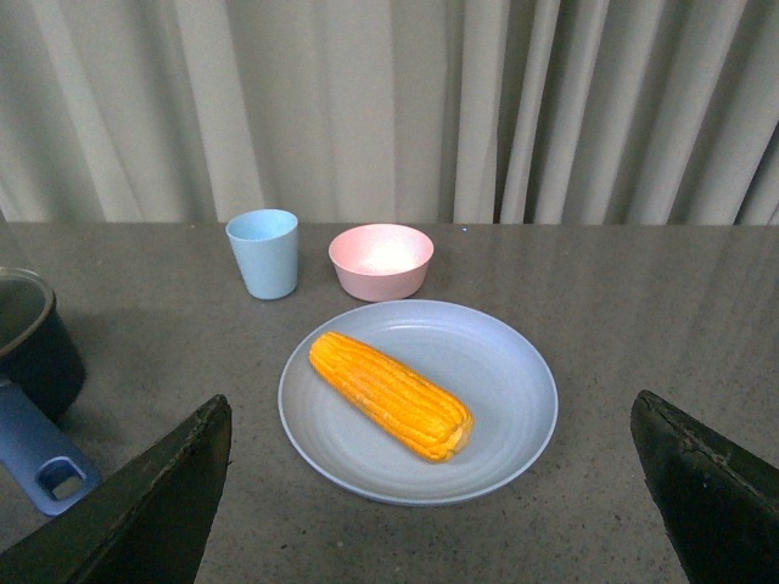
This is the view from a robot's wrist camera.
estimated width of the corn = 49 mm
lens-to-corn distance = 362 mm
